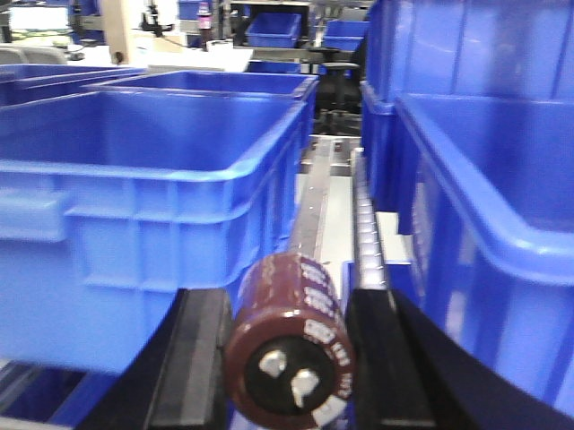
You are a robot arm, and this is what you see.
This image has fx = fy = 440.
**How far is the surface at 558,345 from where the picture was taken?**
0.213 m or so.

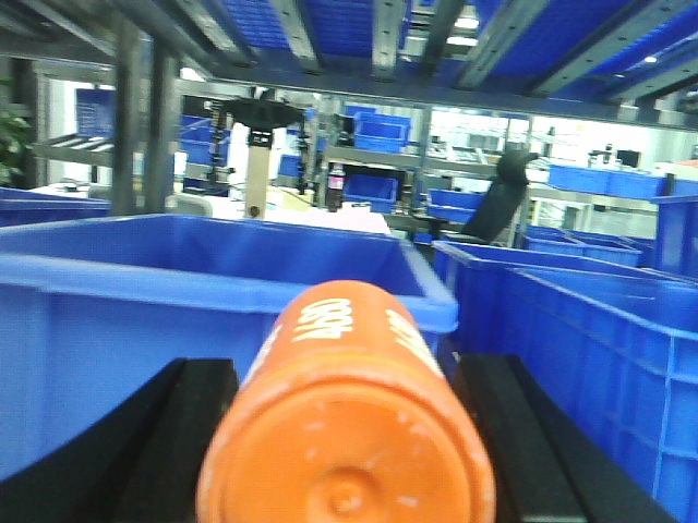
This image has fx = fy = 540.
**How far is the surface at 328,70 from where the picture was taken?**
1.005 m or so.

